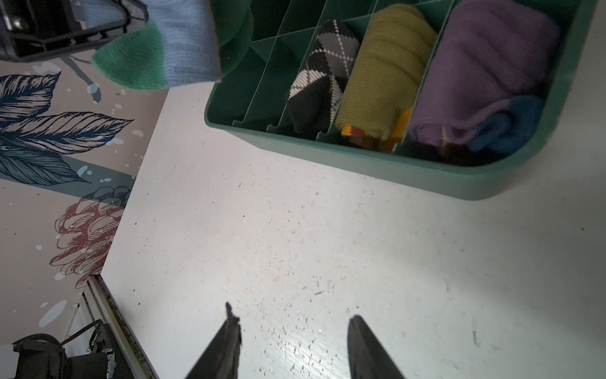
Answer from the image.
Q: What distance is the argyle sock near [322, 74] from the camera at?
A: 0.200 metres from the camera.
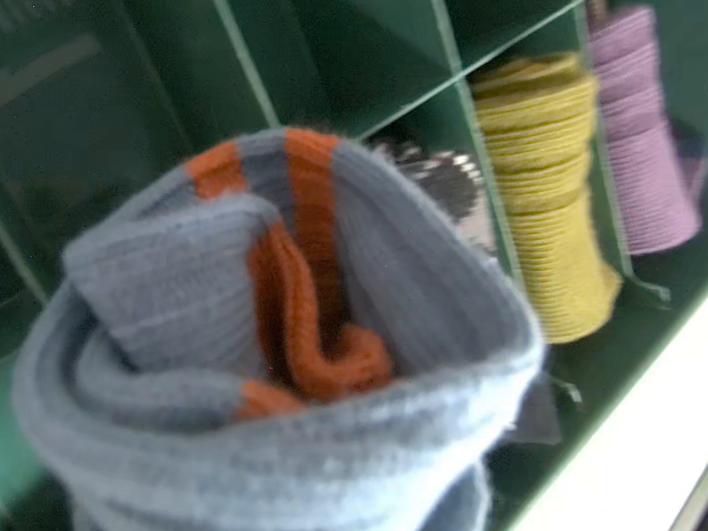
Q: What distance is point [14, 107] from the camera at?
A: 0.121 metres from the camera.
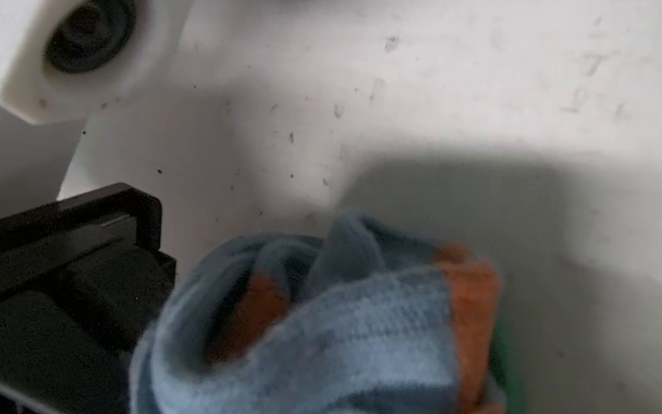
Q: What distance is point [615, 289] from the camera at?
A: 0.078 metres from the camera.
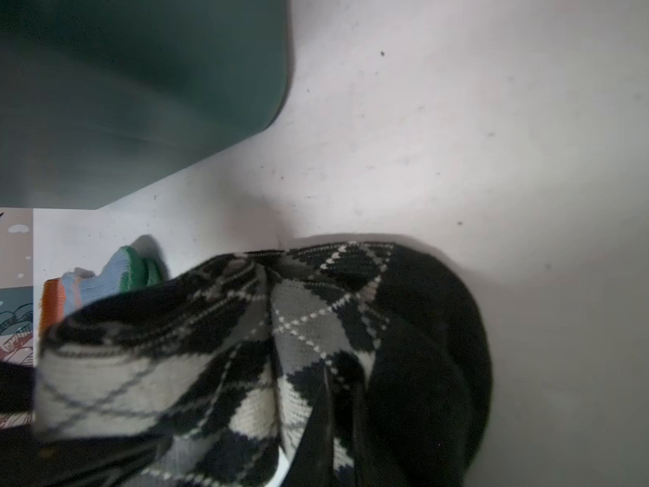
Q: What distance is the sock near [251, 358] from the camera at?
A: 0.095 metres from the camera.
